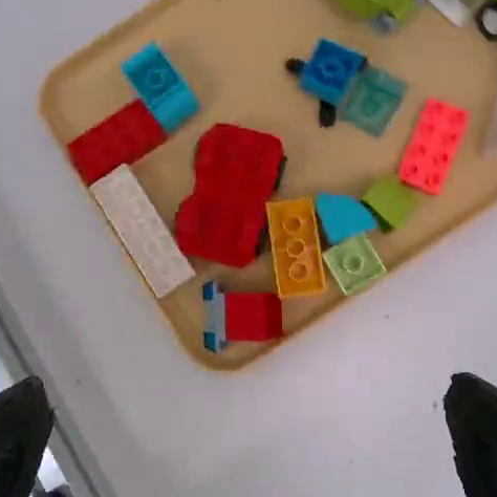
<question>Choose down or up: on screen, which way is the red brick at pixel (x=433, y=146) from the orange-yellow block at pixel (x=297, y=247)?
(a) down
(b) up</question>
<answer>(b)</answer>
<question>which way does the white brick at pixel (x=142, y=231) need to move to get to the orange-yellow block at pixel (x=297, y=247)? left or right?
(a) left
(b) right</question>
<answer>(b)</answer>
<question>Someone wants to drag the light green block at pixel (x=354, y=263) to the white brick at pixel (x=142, y=231). Do they drag it right or left in the picture?
(a) right
(b) left</question>
<answer>(b)</answer>
<question>camera fixed. does the red brick at pixel (x=433, y=146) move left or right to get centred horizontally?
(a) left
(b) right</question>
<answer>(a)</answer>
<question>Going by the picture alone, is the light green block at pixel (x=354, y=263) up or down from the red brick at pixel (x=433, y=146)? Choose one.
(a) down
(b) up</question>
<answer>(a)</answer>
